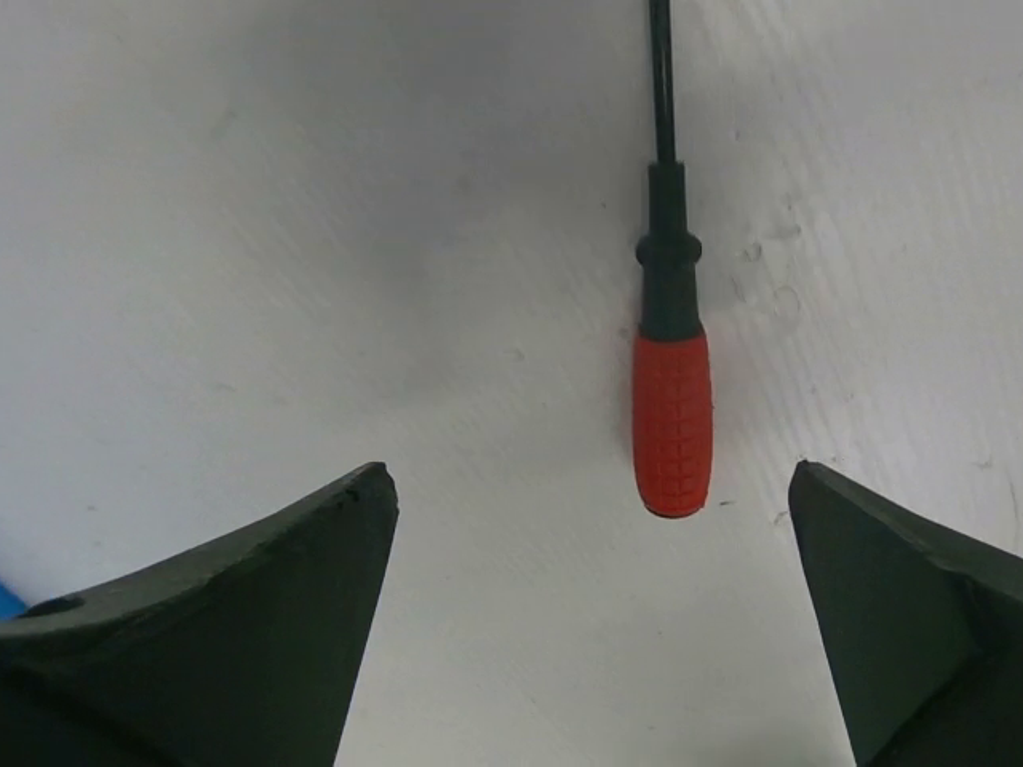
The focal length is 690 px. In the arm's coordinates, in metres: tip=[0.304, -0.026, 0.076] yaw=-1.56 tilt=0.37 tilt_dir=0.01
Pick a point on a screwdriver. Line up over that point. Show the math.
Screwdriver: pixel (672, 374)
Where the gripper would land: (598, 354)
Offset right in the image ≈ 0.020 m
Offset up in the image ≈ 0.002 m
Image right, in the arm's axes = (cos(yaw), sin(yaw)) = (cos(-1.56), sin(-1.56)) = (0.011, -1.000)
Image up, in the arm's axes = (-sin(yaw), cos(yaw)) = (1.000, 0.011)
Move = offset right · image right + offset up · image up = 0.020 · (0.011, -1.000) + 0.002 · (1.000, 0.011) = (0.002, -0.020) m
Target = tip + move = (0.304, -0.026) + (0.002, -0.020) = (0.306, -0.046) m
Distance to move = √(0.002² + (-0.020)²) = 0.02010 m
Lined up to begin with (within 0.02 m)? 0.02010 ≥ 0.02, so no
